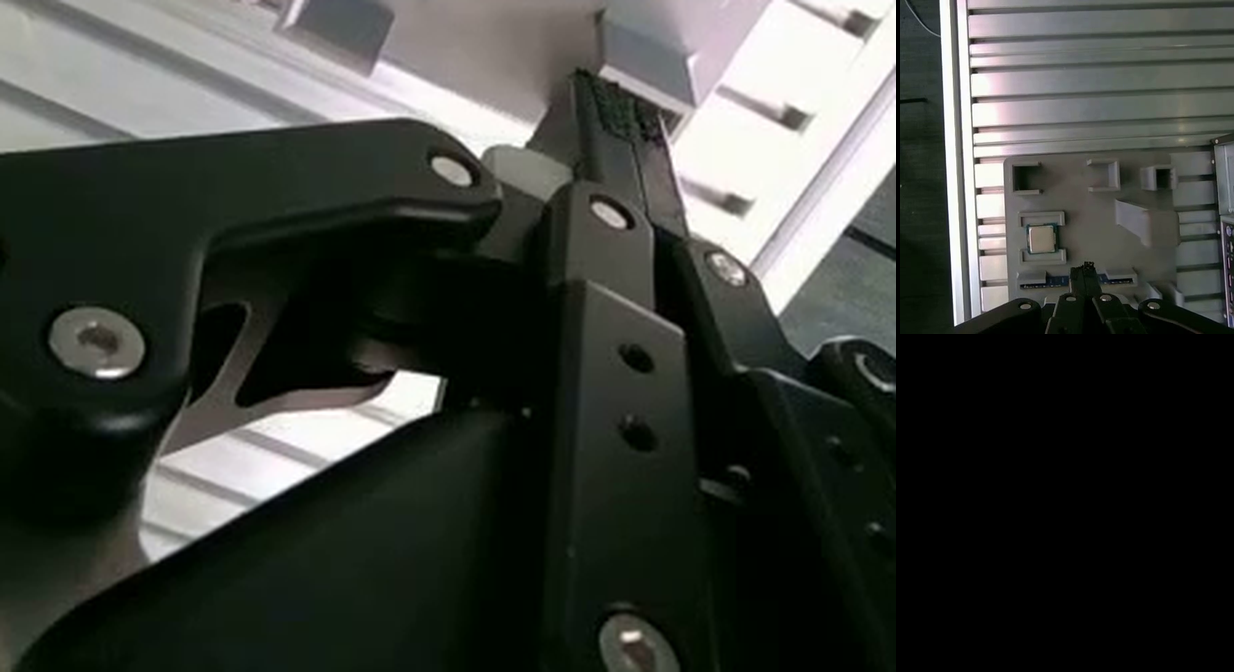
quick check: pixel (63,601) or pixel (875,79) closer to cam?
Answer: pixel (63,601)
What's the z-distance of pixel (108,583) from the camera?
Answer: 74 mm
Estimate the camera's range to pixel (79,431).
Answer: 70 mm
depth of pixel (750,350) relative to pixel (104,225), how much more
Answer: 28 mm
